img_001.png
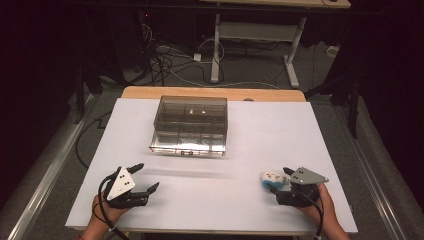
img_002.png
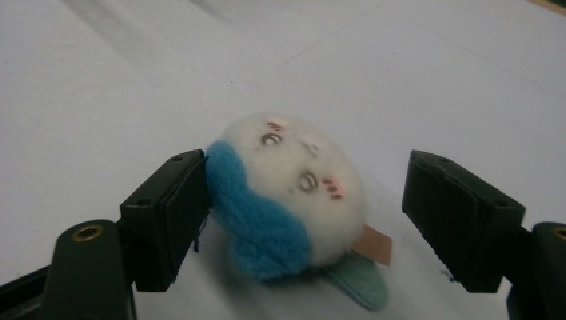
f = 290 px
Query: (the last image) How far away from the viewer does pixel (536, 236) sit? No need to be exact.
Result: Approx. 6 cm
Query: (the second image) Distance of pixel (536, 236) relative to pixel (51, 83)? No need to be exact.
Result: Approx. 21 cm
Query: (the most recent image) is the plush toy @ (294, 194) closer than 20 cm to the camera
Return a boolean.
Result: True
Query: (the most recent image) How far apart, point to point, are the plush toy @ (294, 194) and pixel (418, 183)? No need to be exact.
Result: Approx. 4 cm
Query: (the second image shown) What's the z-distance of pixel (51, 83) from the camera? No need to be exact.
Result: Approx. 15 cm
